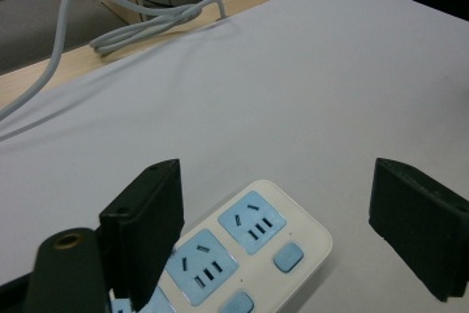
the power strip at (248, 256) to the small blue button at (288, 257) dist (millimeters): 25
the small blue button at (288, 257) size along longest axis (millimeters): 18
the power strip at (248, 256) distance from viewpoint (millimeters): 173
the small blue button at (288, 257) est. width (millimeters): 12
